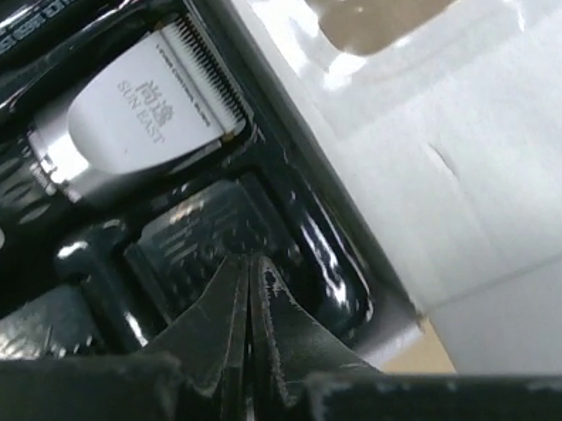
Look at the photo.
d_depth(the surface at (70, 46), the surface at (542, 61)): 0.021 meters
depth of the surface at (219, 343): 0.086 meters
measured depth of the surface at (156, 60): 0.171 meters
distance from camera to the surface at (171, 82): 0.172 meters
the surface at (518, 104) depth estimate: 0.141 meters
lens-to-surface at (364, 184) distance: 0.157 meters
